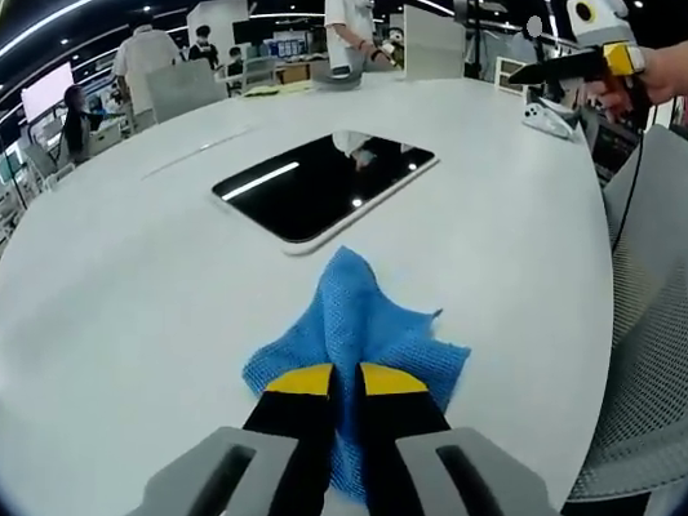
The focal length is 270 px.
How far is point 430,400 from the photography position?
3.07 inches

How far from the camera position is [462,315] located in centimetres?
15.0

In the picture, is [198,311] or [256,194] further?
[256,194]

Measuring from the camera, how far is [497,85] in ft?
3.353

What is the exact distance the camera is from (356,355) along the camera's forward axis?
0.394 feet

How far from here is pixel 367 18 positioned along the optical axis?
125.4 cm

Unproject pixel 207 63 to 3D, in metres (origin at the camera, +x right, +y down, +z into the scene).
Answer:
(-0.865, -1.219, 1.240)

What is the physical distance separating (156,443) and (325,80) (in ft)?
2.932

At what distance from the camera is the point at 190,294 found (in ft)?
0.556

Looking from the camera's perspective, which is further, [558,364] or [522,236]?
[522,236]

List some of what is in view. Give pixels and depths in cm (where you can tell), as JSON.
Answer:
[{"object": "blue cloth", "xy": [363, 329], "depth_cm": 13.0}, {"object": "white bench", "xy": [118, 305], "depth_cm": 16.0}, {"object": "mirror", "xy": [324, 183]}]

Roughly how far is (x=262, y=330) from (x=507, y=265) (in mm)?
173

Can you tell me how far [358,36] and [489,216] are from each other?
1.585 m

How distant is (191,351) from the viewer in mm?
137

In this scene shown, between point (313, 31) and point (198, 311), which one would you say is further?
point (313, 31)

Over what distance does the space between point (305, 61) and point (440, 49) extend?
4264 mm

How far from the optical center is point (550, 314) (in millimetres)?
141

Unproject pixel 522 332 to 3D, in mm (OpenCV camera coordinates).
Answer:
(108, 46, 136)
